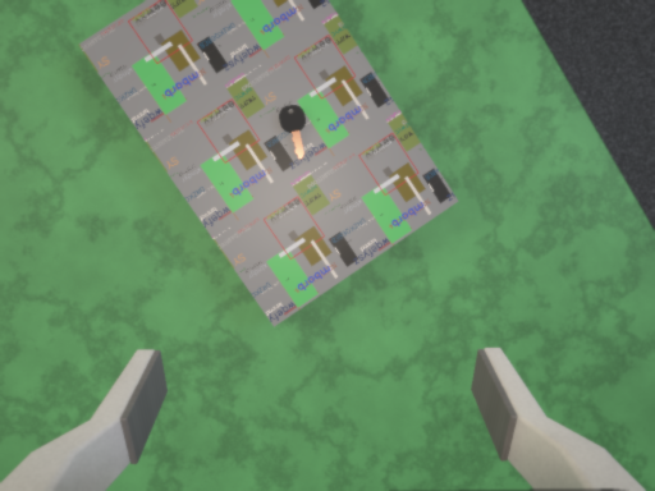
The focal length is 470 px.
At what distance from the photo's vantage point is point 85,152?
357 millimetres

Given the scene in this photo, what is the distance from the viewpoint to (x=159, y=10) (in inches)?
13.07

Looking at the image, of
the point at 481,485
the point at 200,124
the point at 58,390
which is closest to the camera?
the point at 200,124

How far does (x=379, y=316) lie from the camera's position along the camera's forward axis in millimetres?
376

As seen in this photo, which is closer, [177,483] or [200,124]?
[200,124]

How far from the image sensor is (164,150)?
0.336 m

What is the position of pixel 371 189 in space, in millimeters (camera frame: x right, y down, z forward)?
(33, -41, 346)

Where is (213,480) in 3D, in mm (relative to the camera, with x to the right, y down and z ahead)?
(-91, 186, 373)

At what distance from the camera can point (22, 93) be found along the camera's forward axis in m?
0.353

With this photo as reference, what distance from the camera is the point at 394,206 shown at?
1.141 feet

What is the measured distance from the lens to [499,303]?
38.2 cm

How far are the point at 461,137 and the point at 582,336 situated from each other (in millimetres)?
193

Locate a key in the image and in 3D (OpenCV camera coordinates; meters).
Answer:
(293,125), at (-0.024, -0.086, 0.337)

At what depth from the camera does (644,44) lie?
1.188m

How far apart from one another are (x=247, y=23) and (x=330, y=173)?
122 millimetres

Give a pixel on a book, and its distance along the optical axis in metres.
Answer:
[241, 150], 0.339 metres

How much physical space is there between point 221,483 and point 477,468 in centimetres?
20.8

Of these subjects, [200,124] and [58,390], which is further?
[58,390]
